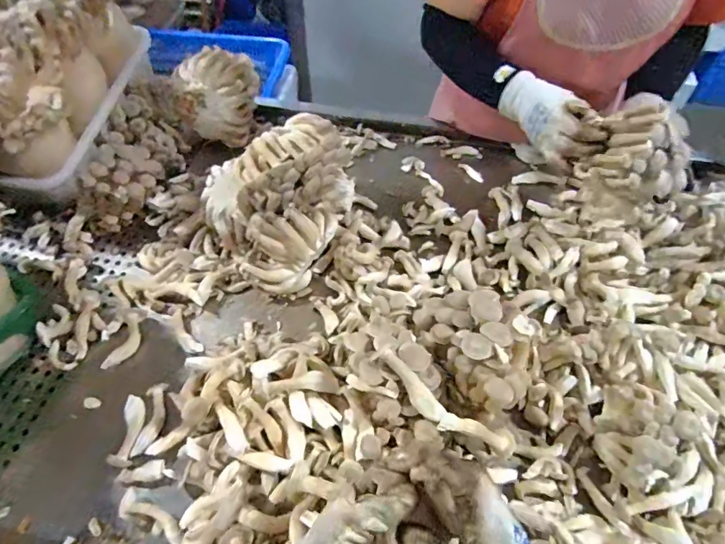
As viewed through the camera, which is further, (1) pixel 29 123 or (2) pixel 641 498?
(1) pixel 29 123

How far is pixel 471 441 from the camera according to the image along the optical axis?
0.579 meters

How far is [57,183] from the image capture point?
31.53 inches

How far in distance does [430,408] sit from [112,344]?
478 mm

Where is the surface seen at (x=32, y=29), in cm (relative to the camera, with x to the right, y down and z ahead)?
(-50.7, -37.3, 70.6)

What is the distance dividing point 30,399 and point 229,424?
1.024 feet

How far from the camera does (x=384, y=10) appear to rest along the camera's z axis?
1604 mm

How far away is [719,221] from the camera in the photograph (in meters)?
0.734

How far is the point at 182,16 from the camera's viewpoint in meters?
2.303

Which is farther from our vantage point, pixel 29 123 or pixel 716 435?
pixel 29 123

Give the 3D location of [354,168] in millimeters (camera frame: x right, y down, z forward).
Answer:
(-16, -202, 897)

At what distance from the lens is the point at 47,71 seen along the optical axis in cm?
72.7

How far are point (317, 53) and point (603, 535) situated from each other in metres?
1.693

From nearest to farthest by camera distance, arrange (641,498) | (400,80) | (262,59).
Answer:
(641,498)
(262,59)
(400,80)

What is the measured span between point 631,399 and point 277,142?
1.908 feet

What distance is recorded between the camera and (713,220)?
2.423 feet

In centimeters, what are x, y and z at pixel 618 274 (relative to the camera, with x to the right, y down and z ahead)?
(39.7, 0.4, 71.4)

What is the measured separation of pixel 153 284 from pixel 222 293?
103 mm

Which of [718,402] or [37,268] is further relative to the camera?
[37,268]

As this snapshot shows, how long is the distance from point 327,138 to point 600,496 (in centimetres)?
60.0

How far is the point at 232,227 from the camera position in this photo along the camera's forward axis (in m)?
0.733

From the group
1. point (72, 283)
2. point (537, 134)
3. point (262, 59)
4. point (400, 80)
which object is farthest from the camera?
point (400, 80)

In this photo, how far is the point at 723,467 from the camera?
53.8cm
